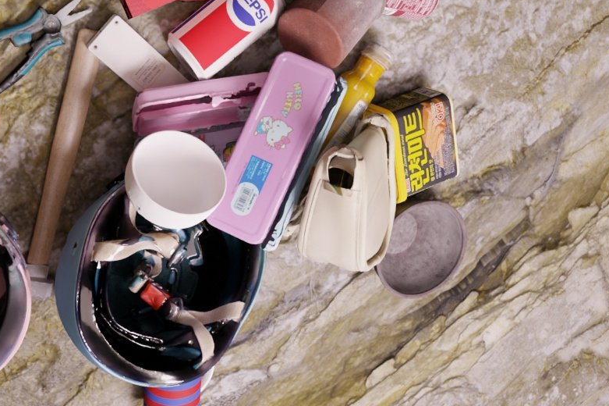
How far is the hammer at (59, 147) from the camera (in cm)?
83.5
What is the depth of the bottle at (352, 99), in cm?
92.4
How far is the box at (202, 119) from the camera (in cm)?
86.8
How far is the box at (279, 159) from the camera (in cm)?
81.7
